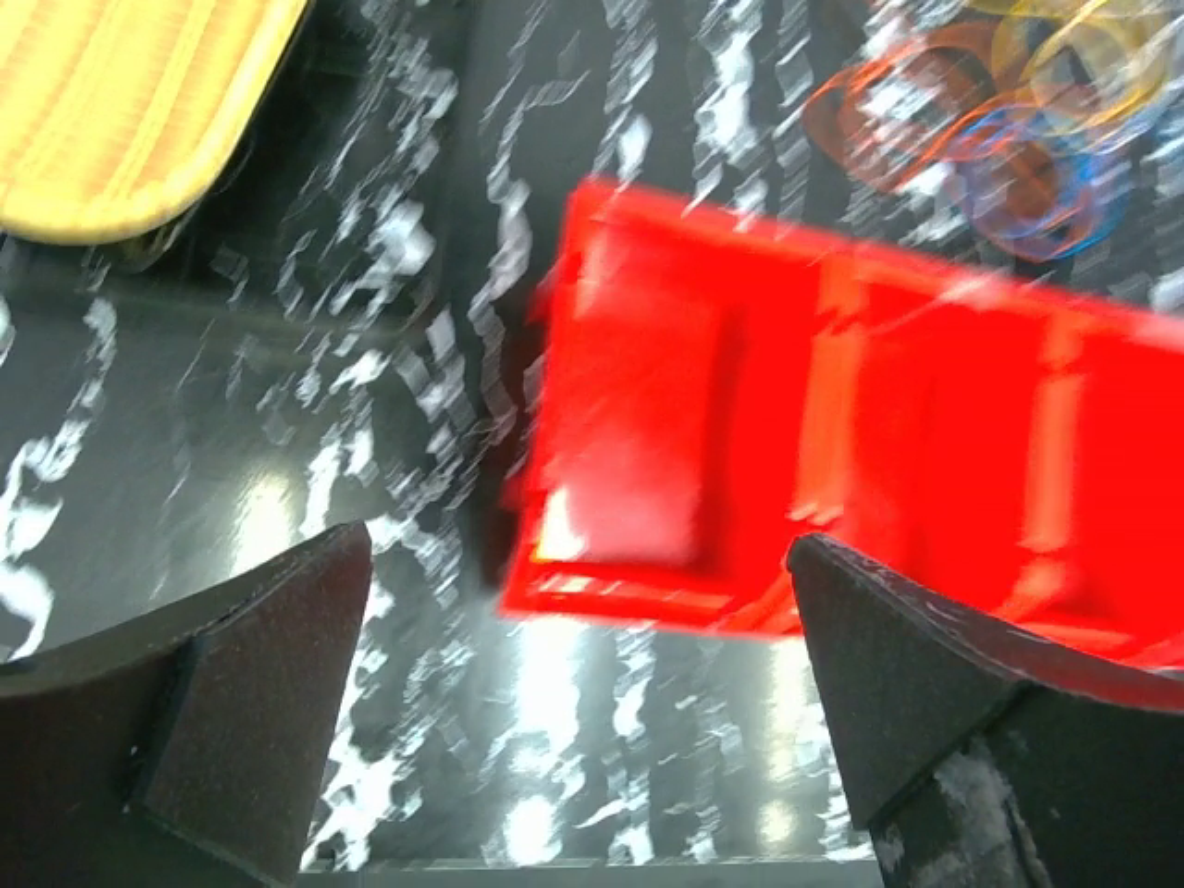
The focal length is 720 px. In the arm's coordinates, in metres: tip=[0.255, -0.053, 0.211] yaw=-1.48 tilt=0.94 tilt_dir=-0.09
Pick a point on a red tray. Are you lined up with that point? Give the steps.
Red tray: pixel (770, 383)
Spot straight below the gripper: (483, 511)
Error right in the picture ≈ 0.127 m
Error up in the picture ≈ 0.063 m
Picture right, in the arm's axes = (cos(yaw), sin(yaw)) = (cos(-1.48), sin(-1.48)) = (0.091, -0.996)
Picture up, in the arm's axes = (-sin(yaw), cos(yaw)) = (0.996, 0.091)
Move = error right × picture right + error up × picture up = 0.127 × (0.091, -0.996) + 0.063 × (0.996, 0.091) = (0.074, -0.121) m
Goal = tip + move = (0.255, -0.053) + (0.074, -0.121) = (0.329, -0.174) m
Distance to move = √(0.074² + (-0.121)²) = 0.142 m
Lined up (within 0.02 m)? 0.142 ≥ 0.02, so no
